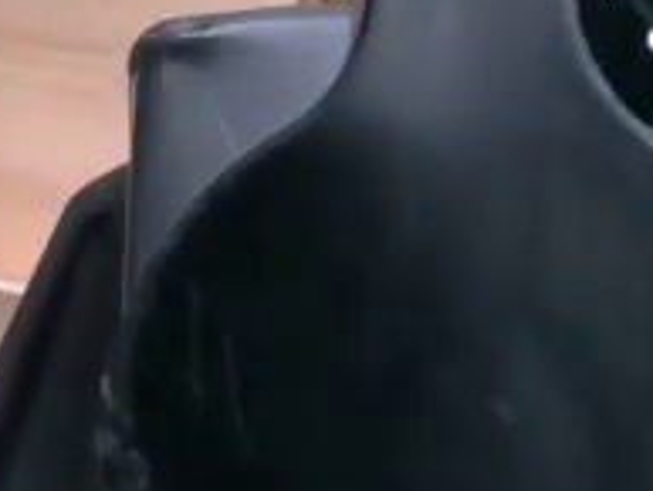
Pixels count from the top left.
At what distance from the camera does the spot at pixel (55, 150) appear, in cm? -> 83.8 centimetres
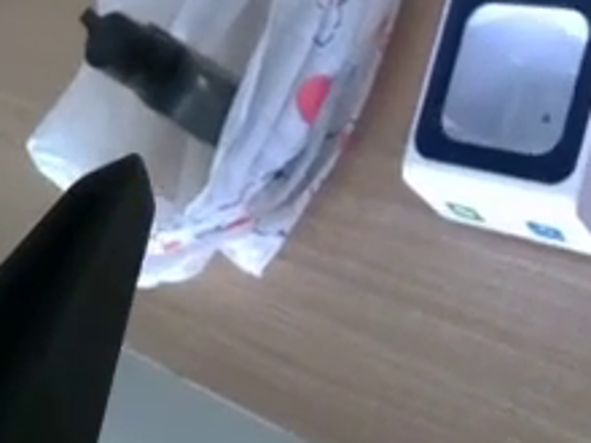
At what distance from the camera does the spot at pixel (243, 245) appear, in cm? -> 50.1 centimetres
